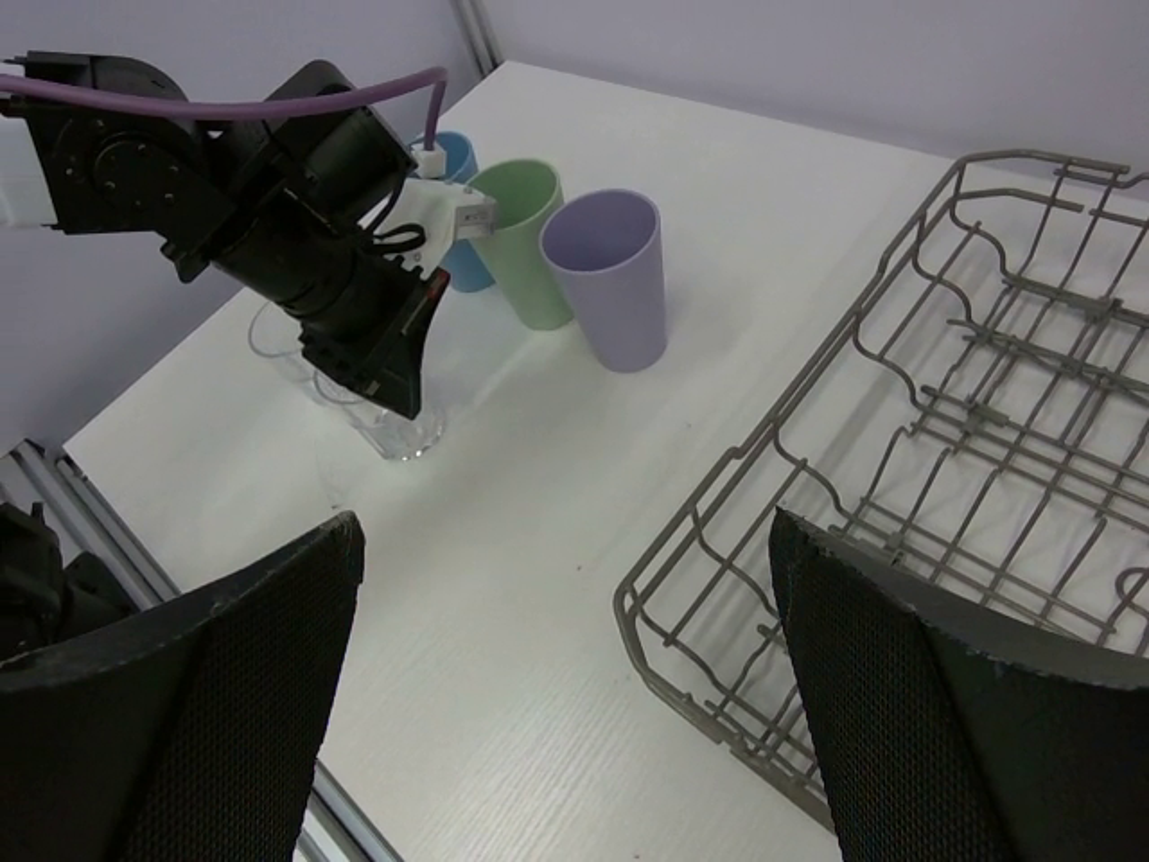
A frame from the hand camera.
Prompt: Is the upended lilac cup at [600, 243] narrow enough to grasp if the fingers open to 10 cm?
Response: Yes.

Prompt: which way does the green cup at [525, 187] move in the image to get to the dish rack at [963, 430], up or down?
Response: down

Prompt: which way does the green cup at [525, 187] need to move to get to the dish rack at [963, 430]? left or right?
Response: right

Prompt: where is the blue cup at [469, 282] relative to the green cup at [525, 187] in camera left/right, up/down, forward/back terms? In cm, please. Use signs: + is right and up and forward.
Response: [-5.9, -5.9, +9.2]

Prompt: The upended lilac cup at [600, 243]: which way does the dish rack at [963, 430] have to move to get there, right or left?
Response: left

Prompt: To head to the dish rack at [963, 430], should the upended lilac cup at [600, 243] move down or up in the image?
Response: down

